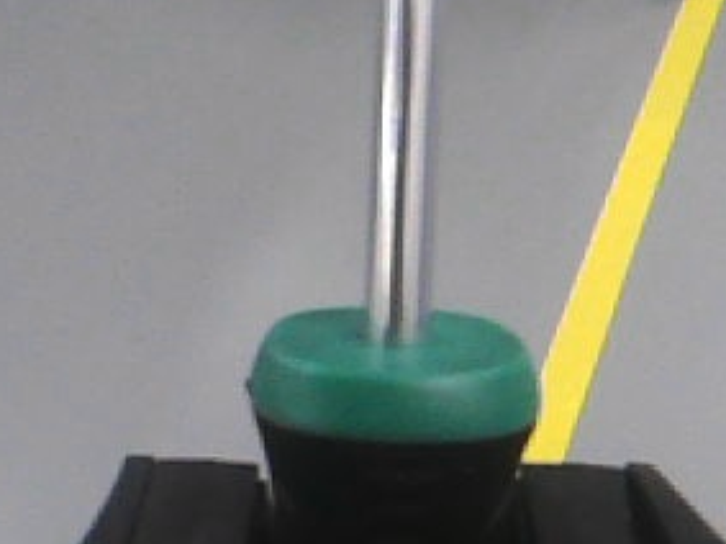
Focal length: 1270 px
lens-to-pixel (55, 352) distance:
5.0 ft.
est. distance pixel (221, 517) to pixel (62, 139):
5.6 ft.
pixel (62, 139) distance to camera:
5.8 ft.
depth at pixel (139, 232):
5.4 ft.
range to pixel (629, 201):
5.3 ft.
depth of pixel (368, 483):
0.3 ft.
